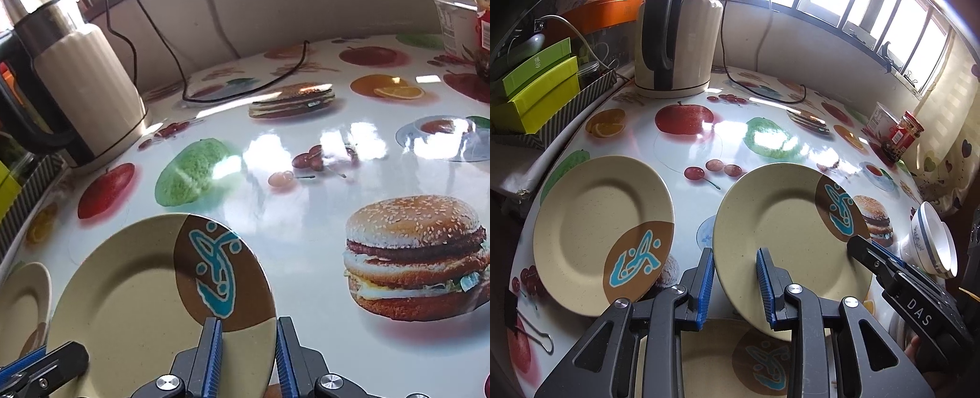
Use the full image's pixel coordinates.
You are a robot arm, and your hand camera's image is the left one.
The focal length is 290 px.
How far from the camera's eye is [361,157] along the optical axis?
205 mm

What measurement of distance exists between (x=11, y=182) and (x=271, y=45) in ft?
1.672

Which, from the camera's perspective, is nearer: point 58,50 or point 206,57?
point 58,50

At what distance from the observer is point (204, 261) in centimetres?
14.4

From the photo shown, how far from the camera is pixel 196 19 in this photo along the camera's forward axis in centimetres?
45.4

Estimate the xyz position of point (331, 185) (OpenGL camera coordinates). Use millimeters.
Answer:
(59, 10, -194)

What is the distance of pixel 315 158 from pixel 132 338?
0.177 m

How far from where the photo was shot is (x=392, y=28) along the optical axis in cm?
40.4

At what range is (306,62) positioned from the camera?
37.5 centimetres

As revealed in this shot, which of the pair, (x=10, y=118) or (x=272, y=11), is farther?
(x=272, y=11)

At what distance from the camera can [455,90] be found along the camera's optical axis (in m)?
0.237

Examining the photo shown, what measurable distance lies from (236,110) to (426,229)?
0.240 metres

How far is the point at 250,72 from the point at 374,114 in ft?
0.738

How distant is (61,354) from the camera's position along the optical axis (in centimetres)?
11.7

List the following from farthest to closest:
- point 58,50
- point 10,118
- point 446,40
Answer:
1. point 446,40
2. point 58,50
3. point 10,118

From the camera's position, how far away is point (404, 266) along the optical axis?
0.448 feet

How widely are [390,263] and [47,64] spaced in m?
0.380

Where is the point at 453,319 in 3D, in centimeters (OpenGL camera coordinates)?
(10.3, -5.4, -10.7)

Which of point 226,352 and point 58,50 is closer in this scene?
point 226,352

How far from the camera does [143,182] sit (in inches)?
11.02

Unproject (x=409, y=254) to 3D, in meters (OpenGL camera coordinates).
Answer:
(0.090, -0.027, -0.140)

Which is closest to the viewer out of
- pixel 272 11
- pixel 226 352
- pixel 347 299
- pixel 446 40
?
pixel 226 352

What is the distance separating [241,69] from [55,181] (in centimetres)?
36.8
